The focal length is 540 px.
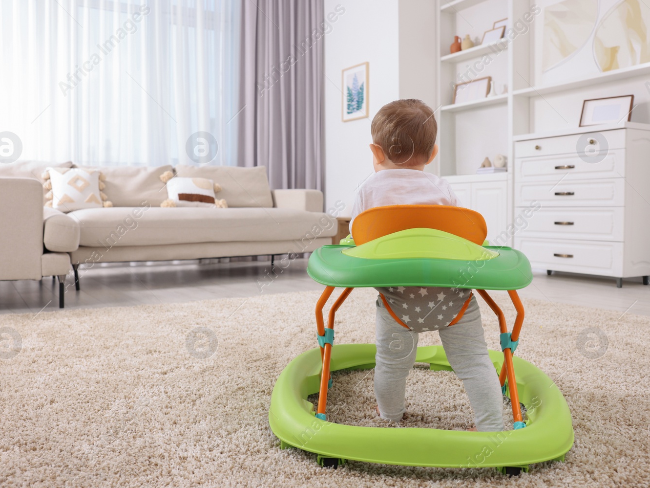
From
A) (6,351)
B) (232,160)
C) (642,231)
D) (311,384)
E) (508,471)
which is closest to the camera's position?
(508,471)

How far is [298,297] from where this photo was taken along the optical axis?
264 cm

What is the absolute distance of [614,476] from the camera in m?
0.86

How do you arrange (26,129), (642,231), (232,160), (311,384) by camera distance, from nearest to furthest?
(311,384)
(642,231)
(26,129)
(232,160)

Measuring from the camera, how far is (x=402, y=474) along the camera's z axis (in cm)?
88

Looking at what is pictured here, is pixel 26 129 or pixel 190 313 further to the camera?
pixel 26 129

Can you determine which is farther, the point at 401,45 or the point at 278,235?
the point at 401,45

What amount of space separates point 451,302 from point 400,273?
0.19 m

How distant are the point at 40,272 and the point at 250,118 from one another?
109 inches

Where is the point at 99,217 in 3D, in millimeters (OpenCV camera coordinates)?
(-1197, -139, 2785)

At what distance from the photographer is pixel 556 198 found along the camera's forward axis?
3.30 m

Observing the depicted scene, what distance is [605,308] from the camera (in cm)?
239

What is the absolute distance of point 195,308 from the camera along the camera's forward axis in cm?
234

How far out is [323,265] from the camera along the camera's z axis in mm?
928

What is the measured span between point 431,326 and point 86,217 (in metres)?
2.31

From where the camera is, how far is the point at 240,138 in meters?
4.70

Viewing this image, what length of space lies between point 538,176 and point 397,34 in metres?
1.66

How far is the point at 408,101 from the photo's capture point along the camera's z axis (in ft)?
3.58

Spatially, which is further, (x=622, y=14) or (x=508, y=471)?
(x=622, y=14)

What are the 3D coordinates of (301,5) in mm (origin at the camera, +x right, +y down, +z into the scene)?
(-218, -2193, 4932)

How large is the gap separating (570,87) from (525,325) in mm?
2250

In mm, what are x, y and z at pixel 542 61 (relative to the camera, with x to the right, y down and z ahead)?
(1493, -1255, 3763)

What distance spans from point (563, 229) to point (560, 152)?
0.46 m
